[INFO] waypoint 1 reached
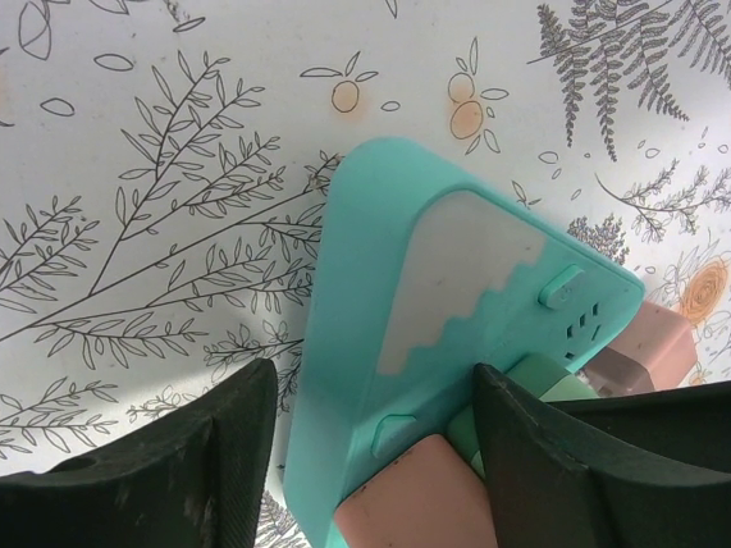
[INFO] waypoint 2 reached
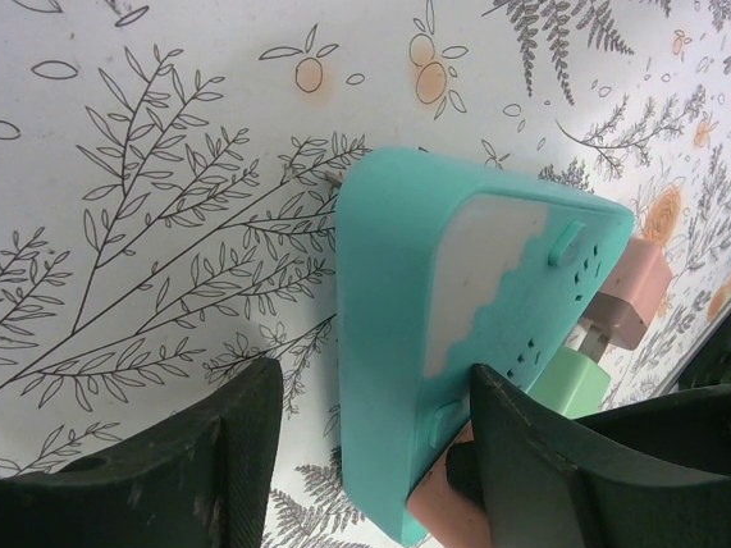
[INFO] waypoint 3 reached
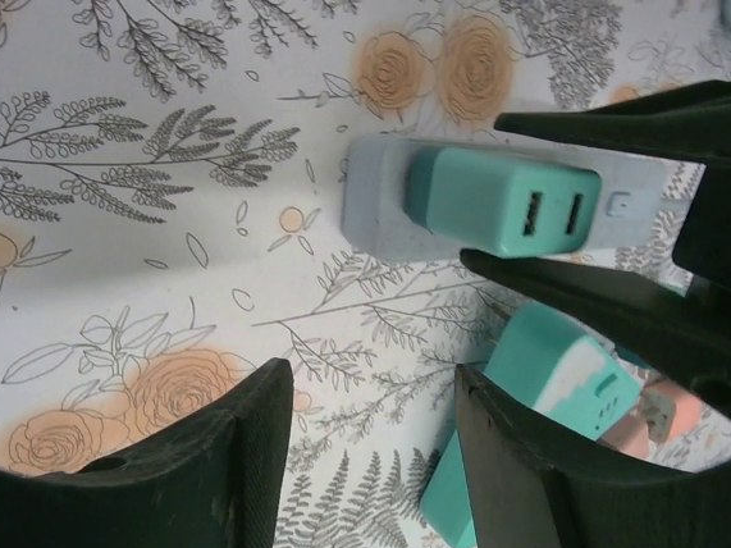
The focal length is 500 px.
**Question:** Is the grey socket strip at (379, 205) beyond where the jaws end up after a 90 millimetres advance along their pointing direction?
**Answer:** no

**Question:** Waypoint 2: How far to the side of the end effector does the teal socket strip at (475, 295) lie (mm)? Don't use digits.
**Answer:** twenty-six millimetres to the right

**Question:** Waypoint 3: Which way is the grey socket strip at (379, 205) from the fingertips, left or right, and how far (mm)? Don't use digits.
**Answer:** two millimetres to the right

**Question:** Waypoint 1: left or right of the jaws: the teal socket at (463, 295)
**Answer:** right

